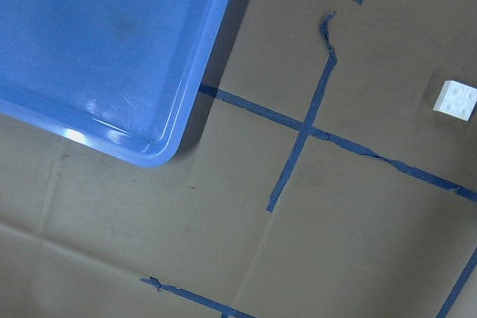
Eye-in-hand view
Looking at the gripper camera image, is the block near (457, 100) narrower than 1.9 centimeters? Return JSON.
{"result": false}
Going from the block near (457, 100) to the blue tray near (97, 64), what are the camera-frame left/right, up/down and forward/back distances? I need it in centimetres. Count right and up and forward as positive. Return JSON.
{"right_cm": -37, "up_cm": 5, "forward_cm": 3}
